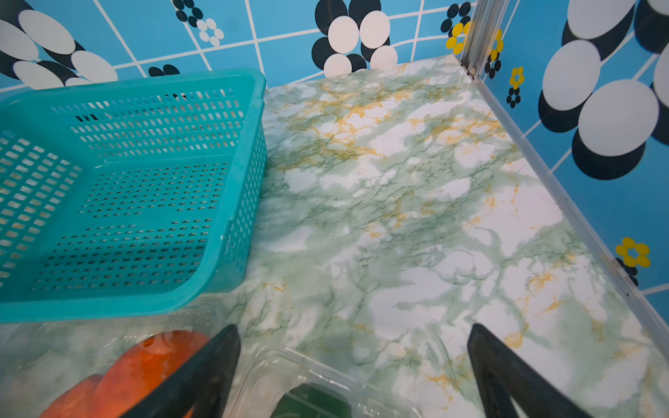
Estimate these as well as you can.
[request] how much the gripper must go left-right, up-down and front-back for touching the container at 279,369? (in m)
[reply] 0.065 m to the left, 0.141 m down, 0.070 m forward
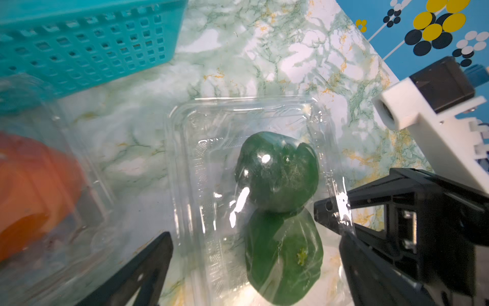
[request] how much the gripper must go left-right, up-down and front-back for touching the teal basket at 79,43? (in m)
[reply] 0.128 m to the left, 0.092 m up, 0.081 m forward
